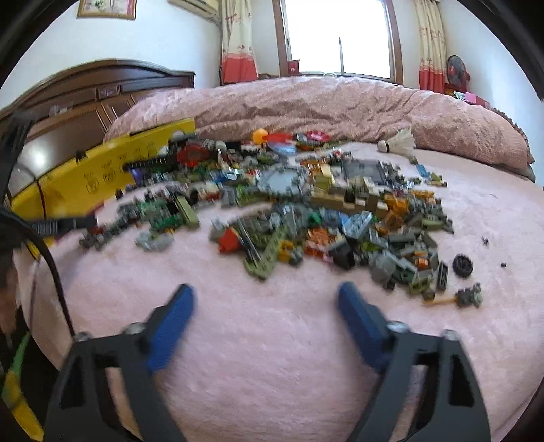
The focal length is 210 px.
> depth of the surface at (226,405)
7.0 centimeters
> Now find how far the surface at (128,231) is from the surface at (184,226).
7.4 centimeters
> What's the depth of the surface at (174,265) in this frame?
15.0 centimeters
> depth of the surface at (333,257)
13.9 centimeters
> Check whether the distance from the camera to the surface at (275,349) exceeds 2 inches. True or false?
true
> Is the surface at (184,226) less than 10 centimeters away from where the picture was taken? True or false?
false
